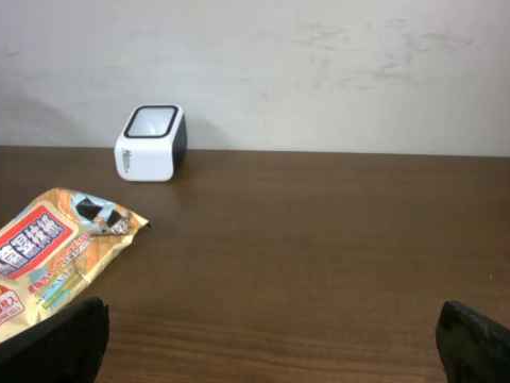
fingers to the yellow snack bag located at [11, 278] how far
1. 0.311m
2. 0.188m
1.
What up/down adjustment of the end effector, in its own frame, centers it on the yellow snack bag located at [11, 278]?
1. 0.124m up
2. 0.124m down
2.
